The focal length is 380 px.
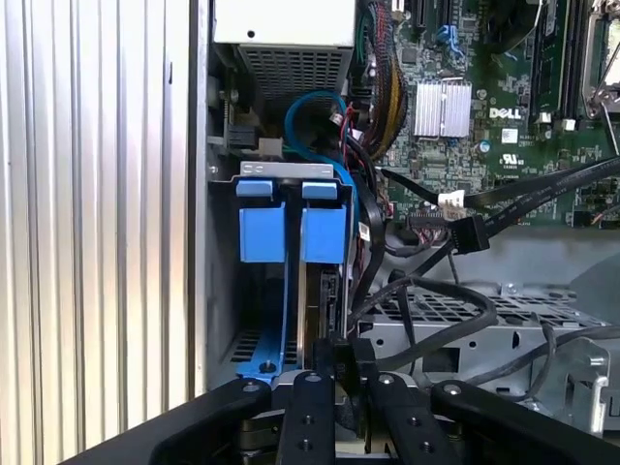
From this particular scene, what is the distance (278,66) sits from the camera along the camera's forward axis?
19.2 cm

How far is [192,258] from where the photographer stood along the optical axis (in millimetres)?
172

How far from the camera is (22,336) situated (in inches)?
13.64

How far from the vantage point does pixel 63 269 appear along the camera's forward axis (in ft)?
1.12

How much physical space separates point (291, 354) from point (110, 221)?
0.22m

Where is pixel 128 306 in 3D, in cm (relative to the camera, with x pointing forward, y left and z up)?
(34.5, 16.5, -6.3)

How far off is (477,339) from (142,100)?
0.33 m

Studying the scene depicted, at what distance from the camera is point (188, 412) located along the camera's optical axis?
0.315 feet

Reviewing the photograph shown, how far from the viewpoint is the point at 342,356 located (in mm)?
154

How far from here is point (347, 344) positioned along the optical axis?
0.15 metres

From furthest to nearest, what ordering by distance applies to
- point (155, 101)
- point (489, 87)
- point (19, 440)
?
point (19, 440) > point (155, 101) > point (489, 87)

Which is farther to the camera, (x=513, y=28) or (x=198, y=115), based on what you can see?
(x=513, y=28)

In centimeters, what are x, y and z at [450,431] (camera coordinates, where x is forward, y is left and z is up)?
(10.0, -3.7, -5.1)

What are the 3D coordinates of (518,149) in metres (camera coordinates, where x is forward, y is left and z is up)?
(0.314, -0.172, 0.072)

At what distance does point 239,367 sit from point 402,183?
0.600 feet

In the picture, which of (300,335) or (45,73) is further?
(45,73)

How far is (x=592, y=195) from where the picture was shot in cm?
31.7

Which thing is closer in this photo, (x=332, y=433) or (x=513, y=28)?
(x=332, y=433)

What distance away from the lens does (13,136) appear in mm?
332

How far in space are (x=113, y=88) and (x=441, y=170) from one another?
28.8 cm

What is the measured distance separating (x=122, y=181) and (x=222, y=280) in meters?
0.18

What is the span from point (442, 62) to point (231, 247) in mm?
224

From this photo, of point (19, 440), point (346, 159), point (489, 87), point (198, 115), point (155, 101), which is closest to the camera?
point (198, 115)
